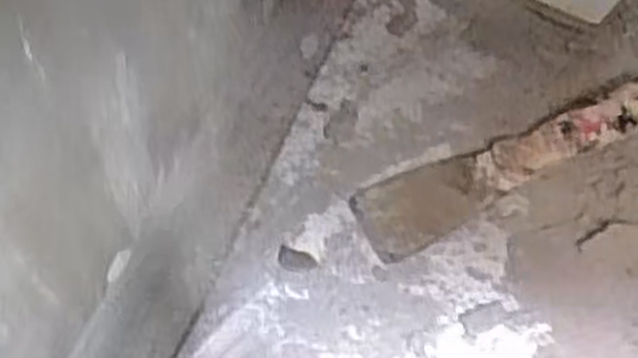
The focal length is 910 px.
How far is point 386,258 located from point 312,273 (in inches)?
1.59

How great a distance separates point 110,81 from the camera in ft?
1.01

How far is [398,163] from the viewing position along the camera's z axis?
0.52m

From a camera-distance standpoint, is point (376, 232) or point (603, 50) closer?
point (376, 232)

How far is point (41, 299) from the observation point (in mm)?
310

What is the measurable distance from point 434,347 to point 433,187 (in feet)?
0.31

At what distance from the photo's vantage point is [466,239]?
1.612 feet

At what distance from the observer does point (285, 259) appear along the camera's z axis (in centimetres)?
48.3

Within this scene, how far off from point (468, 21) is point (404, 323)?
0.21 m

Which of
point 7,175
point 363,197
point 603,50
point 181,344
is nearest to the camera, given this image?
point 7,175

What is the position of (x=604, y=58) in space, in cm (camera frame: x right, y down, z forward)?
(17.3, -7.3, 55.3)

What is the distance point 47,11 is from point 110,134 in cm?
7.5

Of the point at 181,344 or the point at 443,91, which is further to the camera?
the point at 443,91

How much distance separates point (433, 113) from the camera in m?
0.54

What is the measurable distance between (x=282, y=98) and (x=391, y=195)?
0.09m

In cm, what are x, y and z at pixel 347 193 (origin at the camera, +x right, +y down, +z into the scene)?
(1.6, 0.8, 50.7)

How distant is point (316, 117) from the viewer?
539mm

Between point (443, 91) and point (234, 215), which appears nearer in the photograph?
point (234, 215)

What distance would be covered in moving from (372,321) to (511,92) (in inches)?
6.69

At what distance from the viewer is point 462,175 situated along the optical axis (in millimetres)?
511

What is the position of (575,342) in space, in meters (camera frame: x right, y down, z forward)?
(0.129, 0.083, 0.458)

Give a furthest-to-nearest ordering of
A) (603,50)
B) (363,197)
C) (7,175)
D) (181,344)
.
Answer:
(603,50), (363,197), (181,344), (7,175)

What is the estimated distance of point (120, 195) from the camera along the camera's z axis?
1.140 ft
